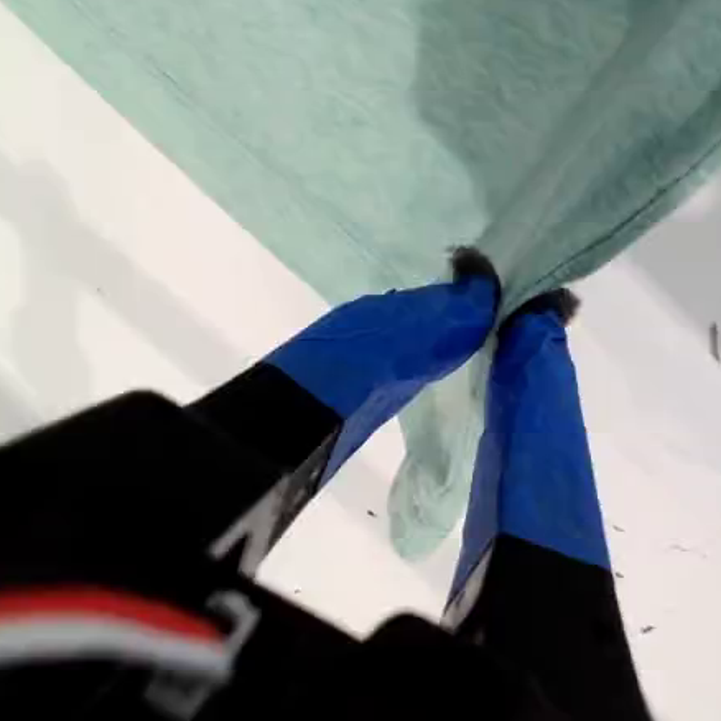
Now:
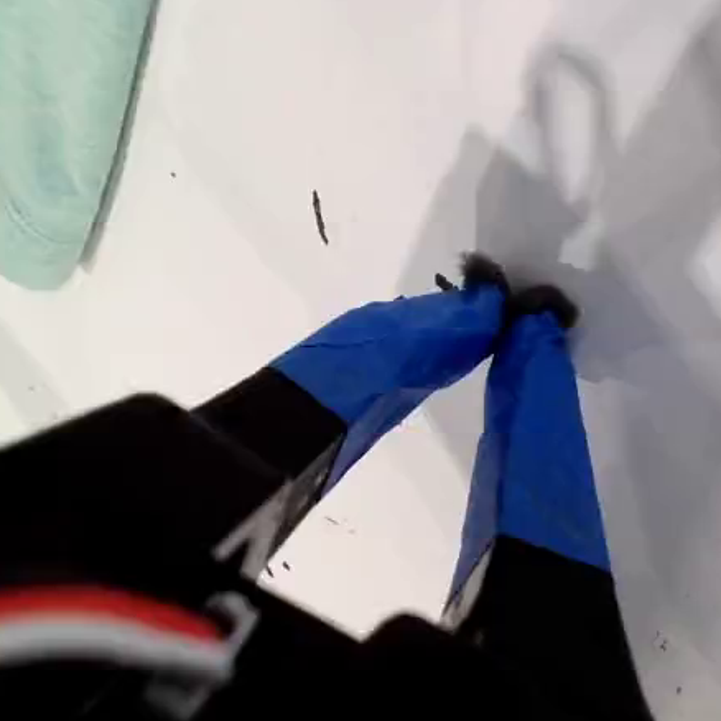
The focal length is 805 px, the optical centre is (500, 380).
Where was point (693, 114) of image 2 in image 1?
out of view
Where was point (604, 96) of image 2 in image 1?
out of view
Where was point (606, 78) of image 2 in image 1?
out of view
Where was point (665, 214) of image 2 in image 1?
out of view
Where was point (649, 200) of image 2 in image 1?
out of view
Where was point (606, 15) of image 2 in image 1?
out of view
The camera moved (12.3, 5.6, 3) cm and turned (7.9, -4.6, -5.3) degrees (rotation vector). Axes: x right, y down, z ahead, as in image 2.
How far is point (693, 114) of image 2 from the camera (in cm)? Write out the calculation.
Same point in image 1: out of view, so can't triangulate
Depth ≈ 12.8 cm
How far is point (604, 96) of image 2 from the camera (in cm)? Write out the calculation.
Same point in image 1: out of view, so can't triangulate
Depth ≈ 13.4 cm
